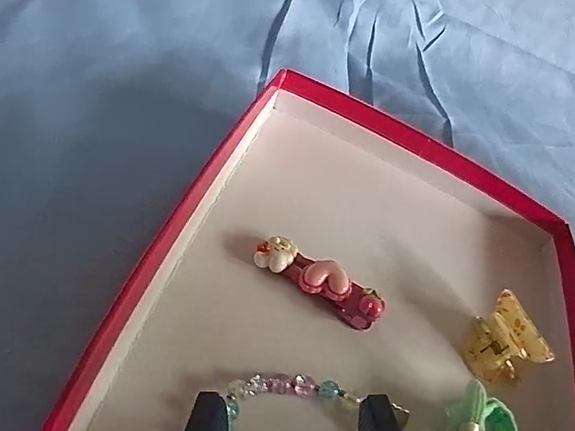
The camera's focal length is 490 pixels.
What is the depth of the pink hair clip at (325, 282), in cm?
20.8
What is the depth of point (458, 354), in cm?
22.3
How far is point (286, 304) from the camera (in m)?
0.205
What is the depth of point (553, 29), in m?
0.405
